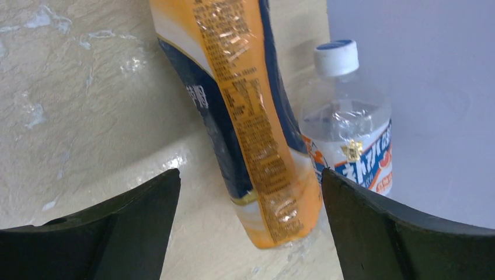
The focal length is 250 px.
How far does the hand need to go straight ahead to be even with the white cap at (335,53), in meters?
0.079m

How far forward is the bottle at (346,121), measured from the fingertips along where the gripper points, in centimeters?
5.2cm

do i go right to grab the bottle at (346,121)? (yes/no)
Yes

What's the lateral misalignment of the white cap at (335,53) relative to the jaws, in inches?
2.3in to the right

